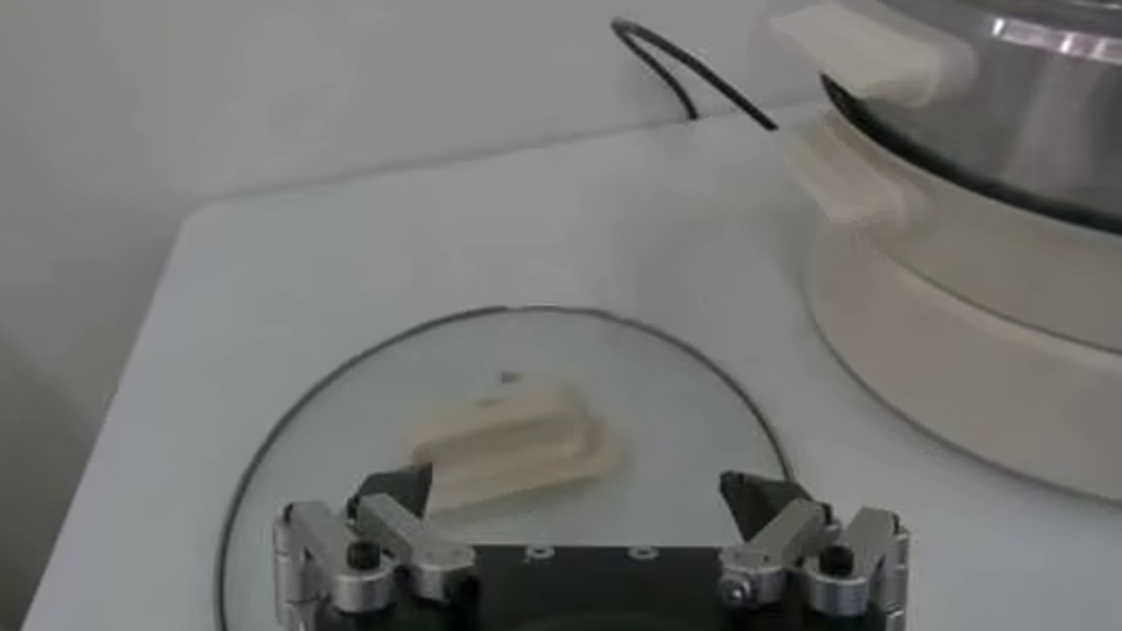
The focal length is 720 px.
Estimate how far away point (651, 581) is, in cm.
15.2
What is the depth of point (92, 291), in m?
0.636
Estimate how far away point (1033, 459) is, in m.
0.329
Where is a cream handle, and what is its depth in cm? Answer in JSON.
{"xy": [505, 442], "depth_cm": 32.4}
